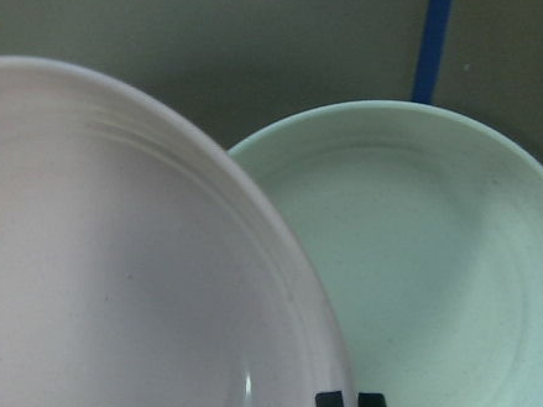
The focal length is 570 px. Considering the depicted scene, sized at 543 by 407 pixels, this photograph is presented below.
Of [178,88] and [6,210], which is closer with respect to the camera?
[6,210]

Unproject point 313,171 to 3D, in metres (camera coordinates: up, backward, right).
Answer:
(0.014, -0.256, 0.019)

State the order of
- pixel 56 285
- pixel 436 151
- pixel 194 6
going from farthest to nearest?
pixel 194 6 → pixel 436 151 → pixel 56 285

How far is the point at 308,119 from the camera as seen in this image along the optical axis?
23.7 centimetres

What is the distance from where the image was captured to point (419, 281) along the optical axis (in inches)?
10.26

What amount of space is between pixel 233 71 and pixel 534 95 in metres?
0.137

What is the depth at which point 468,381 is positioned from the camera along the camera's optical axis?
262 millimetres

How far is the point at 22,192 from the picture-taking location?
7.10 inches

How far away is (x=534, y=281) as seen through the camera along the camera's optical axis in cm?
24.9

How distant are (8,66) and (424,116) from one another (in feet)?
0.500

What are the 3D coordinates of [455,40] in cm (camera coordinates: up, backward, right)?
(7.3, -25.4, 8.2)

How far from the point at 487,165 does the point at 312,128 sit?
7.6cm

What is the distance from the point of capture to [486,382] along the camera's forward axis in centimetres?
26.0

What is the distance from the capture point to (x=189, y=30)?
268 mm

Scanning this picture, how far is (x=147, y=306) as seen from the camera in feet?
0.597

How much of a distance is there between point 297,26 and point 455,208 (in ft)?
0.356

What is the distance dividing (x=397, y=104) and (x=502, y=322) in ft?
0.368

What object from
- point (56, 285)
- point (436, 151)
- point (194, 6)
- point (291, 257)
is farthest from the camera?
point (194, 6)

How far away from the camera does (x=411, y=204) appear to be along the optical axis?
0.256 metres

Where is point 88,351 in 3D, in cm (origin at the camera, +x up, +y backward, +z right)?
(-4.8, -18.7, -5.9)

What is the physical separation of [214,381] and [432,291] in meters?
0.122

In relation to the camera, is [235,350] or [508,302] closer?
[235,350]

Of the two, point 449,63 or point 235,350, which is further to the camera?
point 449,63
